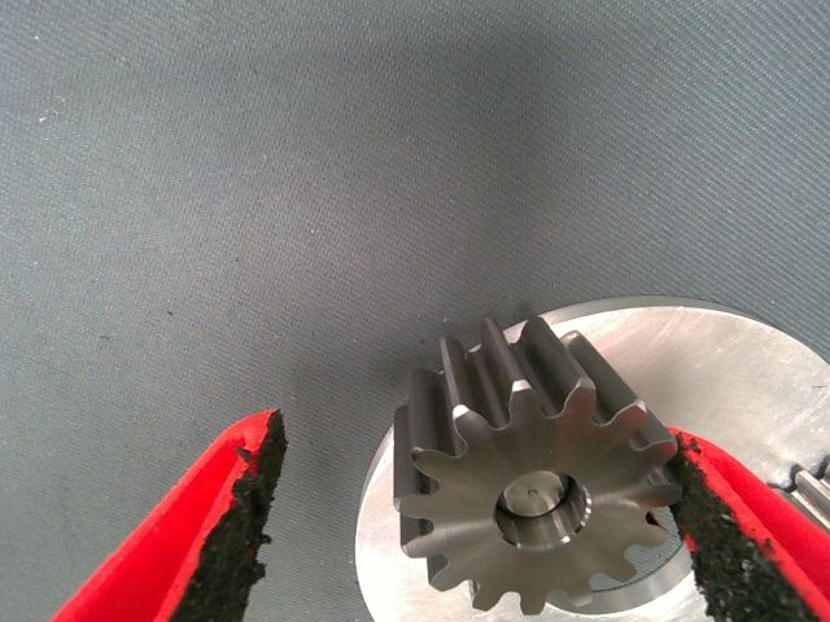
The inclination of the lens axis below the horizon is 70 deg.
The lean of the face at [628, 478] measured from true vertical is 88 deg.
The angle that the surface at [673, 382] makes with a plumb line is 87 deg.
